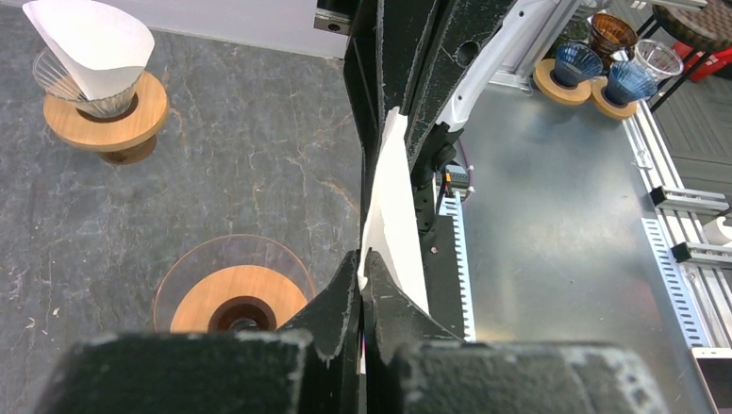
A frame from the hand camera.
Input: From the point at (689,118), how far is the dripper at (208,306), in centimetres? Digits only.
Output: 284.9
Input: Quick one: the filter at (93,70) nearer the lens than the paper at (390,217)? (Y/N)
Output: N
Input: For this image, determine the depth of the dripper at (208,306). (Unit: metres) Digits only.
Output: 0.362
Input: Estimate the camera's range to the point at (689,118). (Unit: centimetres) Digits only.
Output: 230.8
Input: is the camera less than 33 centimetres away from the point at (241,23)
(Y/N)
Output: N
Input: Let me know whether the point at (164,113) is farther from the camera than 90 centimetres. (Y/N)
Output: N
